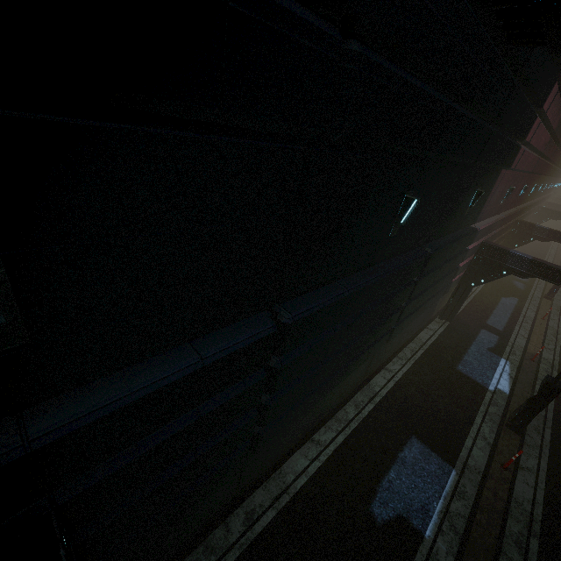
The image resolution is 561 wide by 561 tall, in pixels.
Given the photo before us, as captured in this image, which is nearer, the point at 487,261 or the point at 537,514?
the point at 537,514

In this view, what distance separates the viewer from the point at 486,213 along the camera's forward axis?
1238cm

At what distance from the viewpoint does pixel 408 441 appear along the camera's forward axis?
30.6 feet

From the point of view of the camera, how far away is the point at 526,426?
10.1 m

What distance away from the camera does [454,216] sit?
8.76 meters

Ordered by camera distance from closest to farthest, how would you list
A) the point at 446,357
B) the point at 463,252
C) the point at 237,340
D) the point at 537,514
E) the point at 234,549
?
the point at 237,340
the point at 234,549
the point at 537,514
the point at 463,252
the point at 446,357

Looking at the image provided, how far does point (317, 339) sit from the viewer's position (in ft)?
17.4

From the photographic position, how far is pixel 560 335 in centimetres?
1750

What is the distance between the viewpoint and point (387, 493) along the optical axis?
7.85 metres

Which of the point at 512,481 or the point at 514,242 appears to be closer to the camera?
the point at 512,481

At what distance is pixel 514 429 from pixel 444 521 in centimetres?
517

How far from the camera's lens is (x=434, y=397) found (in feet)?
36.7

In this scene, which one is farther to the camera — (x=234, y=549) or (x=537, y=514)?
(x=537, y=514)

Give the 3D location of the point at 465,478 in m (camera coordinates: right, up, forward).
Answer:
(5.70, -6.07, 8.62)

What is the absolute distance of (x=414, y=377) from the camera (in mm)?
11961

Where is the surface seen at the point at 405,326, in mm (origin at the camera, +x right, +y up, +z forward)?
(4749, -1750, 10664)

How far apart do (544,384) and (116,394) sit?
12.7 meters

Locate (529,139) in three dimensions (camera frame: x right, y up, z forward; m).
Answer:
(9.05, 5.11, 10.18)

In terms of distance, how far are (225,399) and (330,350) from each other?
276cm

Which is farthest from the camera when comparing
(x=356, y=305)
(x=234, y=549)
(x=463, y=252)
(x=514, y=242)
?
(x=514, y=242)

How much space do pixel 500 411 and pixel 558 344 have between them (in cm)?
941

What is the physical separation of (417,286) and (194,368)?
7.82m

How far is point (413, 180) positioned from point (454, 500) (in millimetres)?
8951
